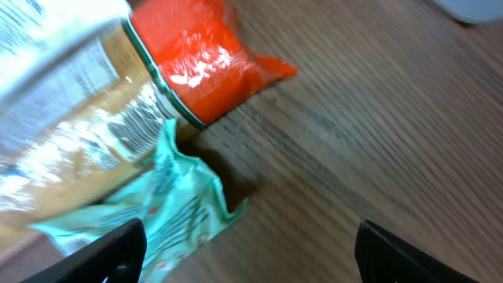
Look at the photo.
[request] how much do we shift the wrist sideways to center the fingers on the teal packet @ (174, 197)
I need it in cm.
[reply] Left: 4.3 centimetres.
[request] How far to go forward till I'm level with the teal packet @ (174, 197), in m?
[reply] 0.045 metres.
